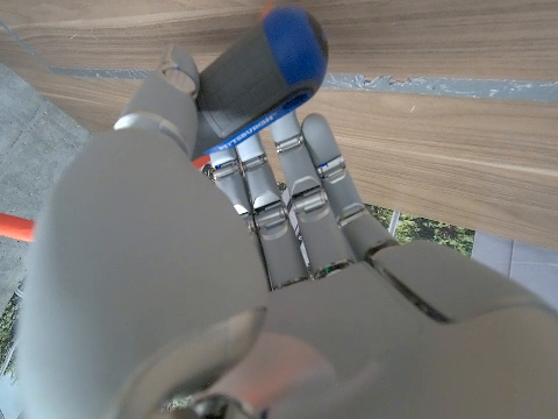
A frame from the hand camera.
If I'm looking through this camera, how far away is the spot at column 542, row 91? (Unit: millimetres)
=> roughly 229 mm
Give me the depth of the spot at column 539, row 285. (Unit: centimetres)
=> roughly 40.6 cm
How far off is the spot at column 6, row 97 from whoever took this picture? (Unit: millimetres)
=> roughly 614 mm
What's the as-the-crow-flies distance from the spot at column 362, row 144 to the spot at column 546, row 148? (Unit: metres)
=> roughly 0.171 m
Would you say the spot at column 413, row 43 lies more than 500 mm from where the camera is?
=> no
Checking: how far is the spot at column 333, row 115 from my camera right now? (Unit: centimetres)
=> roughly 33.6 cm
